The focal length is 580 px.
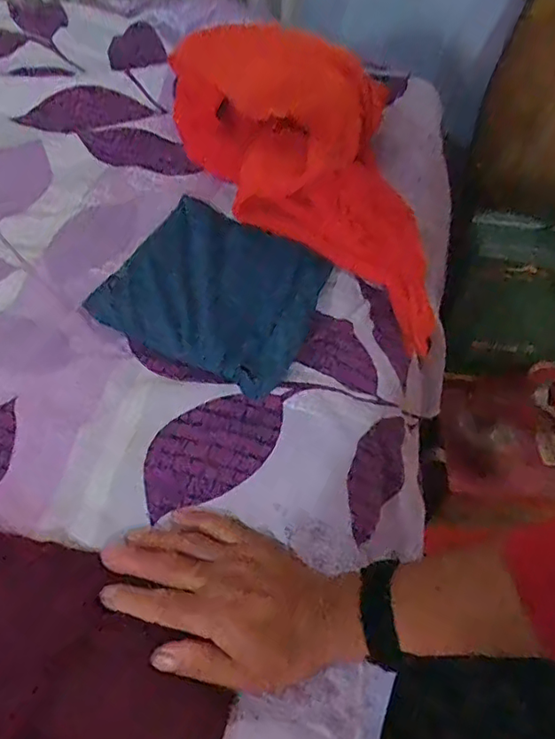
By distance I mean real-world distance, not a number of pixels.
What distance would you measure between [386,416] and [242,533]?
178mm

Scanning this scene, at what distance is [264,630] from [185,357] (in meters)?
0.230

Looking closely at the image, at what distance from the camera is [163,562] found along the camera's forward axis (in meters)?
0.410

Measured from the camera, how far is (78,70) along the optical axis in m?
0.750

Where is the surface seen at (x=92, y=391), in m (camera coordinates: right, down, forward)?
(-0.158, 0.019, 0.495)

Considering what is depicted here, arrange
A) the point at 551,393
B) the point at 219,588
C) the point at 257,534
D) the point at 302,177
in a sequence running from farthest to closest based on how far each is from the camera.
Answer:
the point at 551,393 > the point at 302,177 > the point at 257,534 > the point at 219,588

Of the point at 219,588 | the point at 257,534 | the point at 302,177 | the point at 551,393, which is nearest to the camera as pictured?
the point at 219,588

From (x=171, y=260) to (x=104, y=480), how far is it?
0.693 feet

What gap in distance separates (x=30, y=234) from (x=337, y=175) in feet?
1.038

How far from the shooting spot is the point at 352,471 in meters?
0.484

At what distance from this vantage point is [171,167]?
655mm

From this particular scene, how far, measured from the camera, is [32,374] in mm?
503

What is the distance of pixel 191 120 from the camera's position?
2.015ft

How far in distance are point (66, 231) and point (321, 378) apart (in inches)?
12.14

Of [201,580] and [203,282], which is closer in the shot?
[201,580]

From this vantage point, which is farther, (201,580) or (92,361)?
(92,361)

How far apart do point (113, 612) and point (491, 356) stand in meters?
0.711

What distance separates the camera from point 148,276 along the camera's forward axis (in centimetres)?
53.7

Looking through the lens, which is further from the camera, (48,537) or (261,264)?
(261,264)

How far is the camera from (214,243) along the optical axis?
55.5cm

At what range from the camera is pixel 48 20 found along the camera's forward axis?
0.777 m

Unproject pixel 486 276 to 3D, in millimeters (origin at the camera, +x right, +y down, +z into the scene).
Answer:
(310, -139, 860)

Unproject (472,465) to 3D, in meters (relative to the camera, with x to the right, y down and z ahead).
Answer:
(0.284, 0.140, 0.845)
